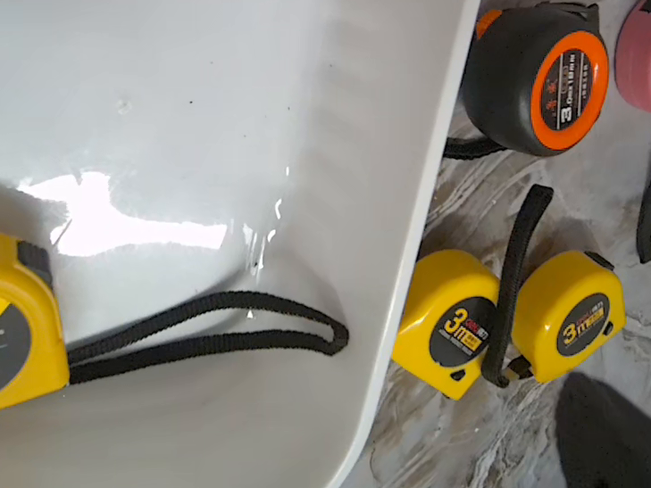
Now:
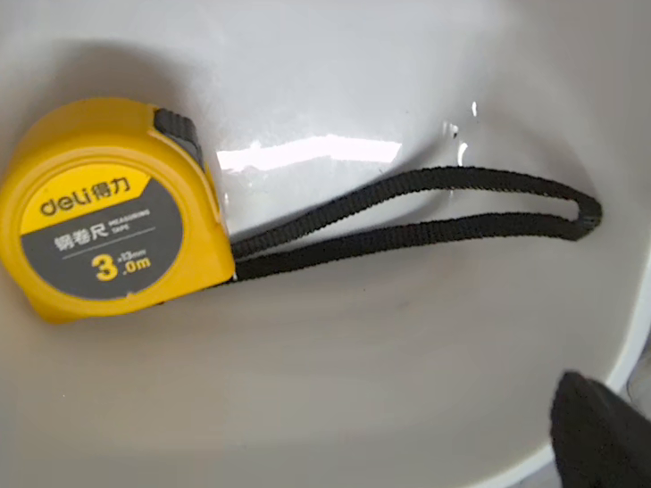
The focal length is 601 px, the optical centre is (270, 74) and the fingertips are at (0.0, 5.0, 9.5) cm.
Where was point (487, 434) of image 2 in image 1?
out of view
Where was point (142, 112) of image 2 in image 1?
[8, 246]
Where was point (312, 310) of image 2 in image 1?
[129, 410]
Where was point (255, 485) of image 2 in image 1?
out of view
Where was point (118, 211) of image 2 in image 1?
out of view
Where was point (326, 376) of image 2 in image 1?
[138, 468]
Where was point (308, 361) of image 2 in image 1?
[124, 456]
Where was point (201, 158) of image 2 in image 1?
[52, 284]
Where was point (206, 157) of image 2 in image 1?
[55, 282]
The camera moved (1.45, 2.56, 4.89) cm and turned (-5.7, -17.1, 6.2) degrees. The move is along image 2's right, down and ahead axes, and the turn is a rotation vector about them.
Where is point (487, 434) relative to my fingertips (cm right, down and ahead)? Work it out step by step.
Match in image 1: out of view, so can't triangulate
Depth by eye ≈ 15.3 cm
Right of the camera ≈ 5.5 cm
Down from the camera ≈ 8.6 cm
From the fingertips = (right, down, depth) - fingertips = (5.5, 8.6, 15.3) - (0.0, 5.0, 9.5) = (5.5, 3.6, 5.8) cm
Between the fingers? no
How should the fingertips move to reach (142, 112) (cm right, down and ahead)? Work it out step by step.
Match in image 1: (8, 246)
Lens distortion: small
With the camera's turn undone = (8, 246) rotated by (5.7, 17.1, -6.2) degrees = (220, 188)
Disparity in x = 220 - 142 = 78 px
Pixels from centre = 220 - 270 = -50 px
Depth = (focal length * move right - pixels from centre * move ahead) / disparity = (601 * 1.45 - (-50) * 4.89) / 78 = (871.45 - (-244.5)) / 78 = 1115.95 / 78 = 14.3 cm
Right of the camera = (x - centre x) * depth / focal length = (142 - 270) * 14.3 / 601 = -3.0 cm
Down from the camera = (y - centre y) * depth / focal length = (112 - 74) * 14.3 / 601 = 0.9 cm
From the fingertips = (right, down, depth) - fingertips = (-3.0, 0.9, 14.3) - (0.0, 5.0, 9.5) = (-3.0, -4.1, 4.8) cm
Between the fingers? no
